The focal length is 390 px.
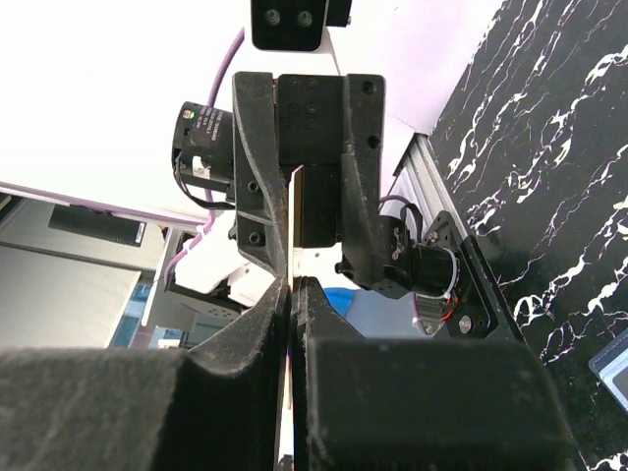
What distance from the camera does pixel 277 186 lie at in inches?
7.23

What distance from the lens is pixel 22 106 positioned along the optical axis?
0.625 meters

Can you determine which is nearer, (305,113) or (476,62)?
(305,113)

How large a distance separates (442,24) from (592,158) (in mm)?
341

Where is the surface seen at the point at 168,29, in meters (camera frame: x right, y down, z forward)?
(-0.209, -0.295, 0.553)

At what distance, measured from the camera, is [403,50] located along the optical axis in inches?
23.17

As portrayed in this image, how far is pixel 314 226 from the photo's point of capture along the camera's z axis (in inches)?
9.27

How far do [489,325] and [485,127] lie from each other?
0.256m

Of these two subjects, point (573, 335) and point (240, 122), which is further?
point (573, 335)

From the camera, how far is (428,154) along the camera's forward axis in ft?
2.098

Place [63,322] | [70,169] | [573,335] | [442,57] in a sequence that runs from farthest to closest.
1. [63,322]
2. [70,169]
3. [442,57]
4. [573,335]

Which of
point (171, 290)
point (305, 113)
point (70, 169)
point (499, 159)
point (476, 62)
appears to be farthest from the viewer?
point (70, 169)

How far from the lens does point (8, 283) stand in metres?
2.754

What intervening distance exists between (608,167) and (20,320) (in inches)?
130.91

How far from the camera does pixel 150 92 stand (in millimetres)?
612

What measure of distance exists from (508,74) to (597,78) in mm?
143

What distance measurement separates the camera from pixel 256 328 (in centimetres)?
8.9

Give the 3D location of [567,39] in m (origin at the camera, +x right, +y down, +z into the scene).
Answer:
(0.256, -0.197, 0.388)

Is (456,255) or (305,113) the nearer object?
(305,113)

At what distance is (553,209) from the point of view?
0.357m

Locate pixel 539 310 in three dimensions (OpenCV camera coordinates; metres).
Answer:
(0.204, 0.068, 0.347)

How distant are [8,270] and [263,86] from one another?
342.9 centimetres

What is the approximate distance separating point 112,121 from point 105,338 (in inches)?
100.08
